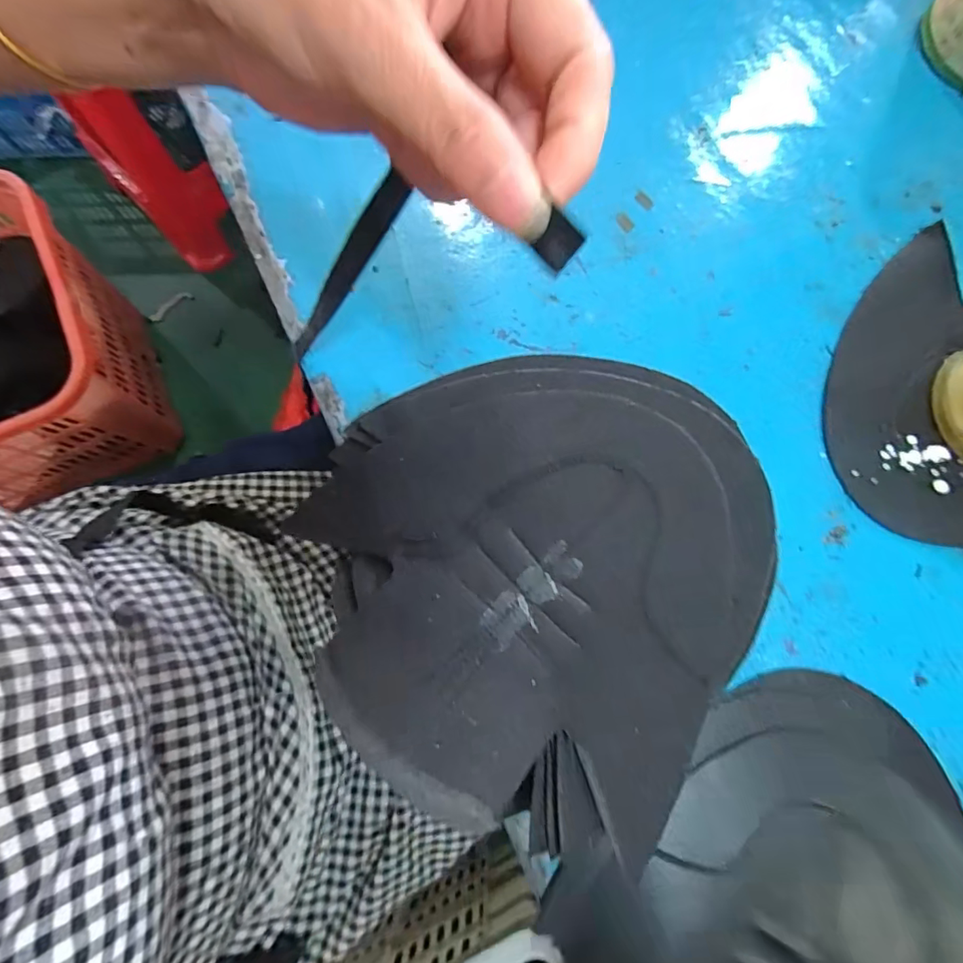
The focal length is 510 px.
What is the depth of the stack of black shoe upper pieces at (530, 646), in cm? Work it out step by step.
Edge pixels: (537, 355), (537, 853)
Actual size ≈ 20.6 cm
Size in pixels = 853 - 355 = 498 px
Depth = focal length * actual size / size in pixels = 510 * 20.6 / 498 = 21.1 cm
